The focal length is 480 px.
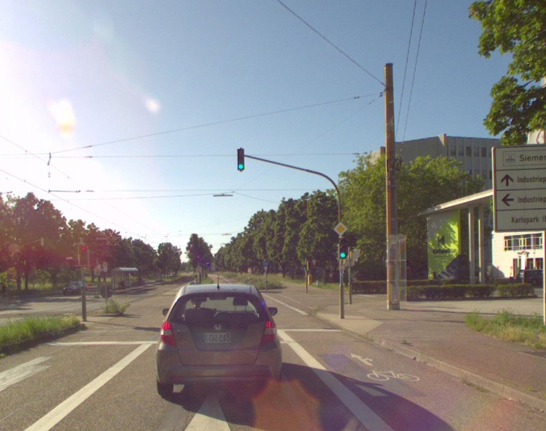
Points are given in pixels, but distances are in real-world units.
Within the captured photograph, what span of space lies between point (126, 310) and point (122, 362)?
17.1 metres

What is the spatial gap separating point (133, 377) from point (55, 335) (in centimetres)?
689

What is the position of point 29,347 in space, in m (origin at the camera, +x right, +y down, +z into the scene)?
(-5.92, 3.15, 10.84)

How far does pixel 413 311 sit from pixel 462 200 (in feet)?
91.5

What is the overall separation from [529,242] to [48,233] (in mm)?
71762

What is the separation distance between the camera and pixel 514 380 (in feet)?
22.4

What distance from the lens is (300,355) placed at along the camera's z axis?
9663 millimetres

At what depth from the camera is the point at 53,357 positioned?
9.17 meters

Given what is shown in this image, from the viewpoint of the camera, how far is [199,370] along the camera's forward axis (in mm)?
5722

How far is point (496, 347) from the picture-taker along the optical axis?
10.3 meters

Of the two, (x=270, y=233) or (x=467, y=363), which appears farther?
(x=270, y=233)

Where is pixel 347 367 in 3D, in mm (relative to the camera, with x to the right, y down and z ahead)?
(1300, 2654, 8316)

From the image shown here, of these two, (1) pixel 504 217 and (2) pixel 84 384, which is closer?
(2) pixel 84 384

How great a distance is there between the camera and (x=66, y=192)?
2107 centimetres

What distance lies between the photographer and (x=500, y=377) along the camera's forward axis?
6.94m

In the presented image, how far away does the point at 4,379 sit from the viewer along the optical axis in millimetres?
7006

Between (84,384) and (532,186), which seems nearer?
(84,384)

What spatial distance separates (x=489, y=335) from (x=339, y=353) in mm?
4747

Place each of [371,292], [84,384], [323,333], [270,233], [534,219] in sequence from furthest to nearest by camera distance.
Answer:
[270,233]
[371,292]
[323,333]
[534,219]
[84,384]

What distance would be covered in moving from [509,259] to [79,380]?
8469 cm

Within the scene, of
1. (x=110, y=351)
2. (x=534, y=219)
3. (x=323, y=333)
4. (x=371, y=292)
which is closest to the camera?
(x=110, y=351)

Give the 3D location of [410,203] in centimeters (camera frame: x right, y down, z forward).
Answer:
(1501, -100, 5561)

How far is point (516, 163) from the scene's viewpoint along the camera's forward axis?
10.9 metres
